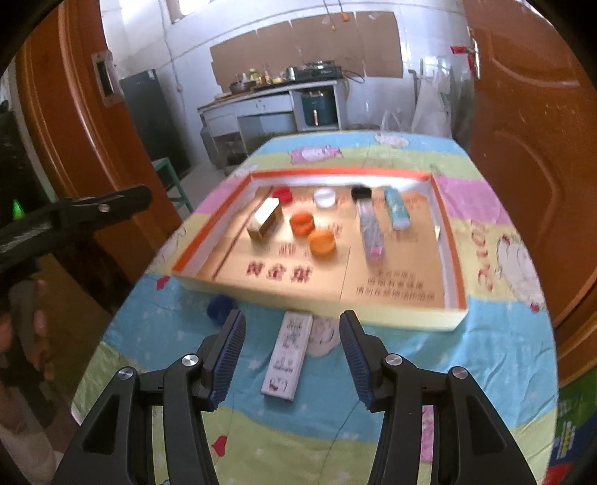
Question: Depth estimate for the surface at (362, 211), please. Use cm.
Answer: 25.8 centimeters

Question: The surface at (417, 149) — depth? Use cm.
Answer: 42.6 centimeters

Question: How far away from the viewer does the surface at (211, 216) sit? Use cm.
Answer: 30.3 centimeters

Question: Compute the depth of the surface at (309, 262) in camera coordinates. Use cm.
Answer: 24.9 centimeters

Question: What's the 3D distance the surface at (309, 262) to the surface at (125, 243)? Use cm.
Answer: 27.5 centimeters

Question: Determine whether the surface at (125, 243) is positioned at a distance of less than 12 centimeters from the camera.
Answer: No

